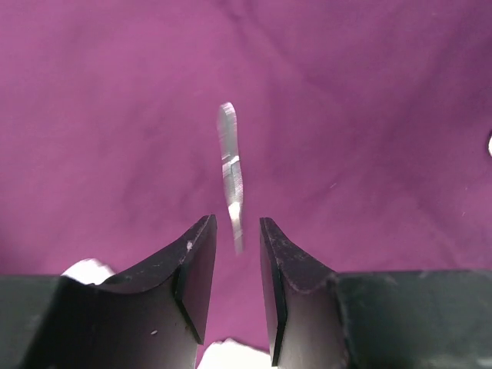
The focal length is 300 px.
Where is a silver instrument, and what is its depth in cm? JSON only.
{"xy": [227, 123], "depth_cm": 18.2}
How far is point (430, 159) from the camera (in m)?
0.20
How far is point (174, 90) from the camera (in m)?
0.17
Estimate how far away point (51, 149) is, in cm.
17.8
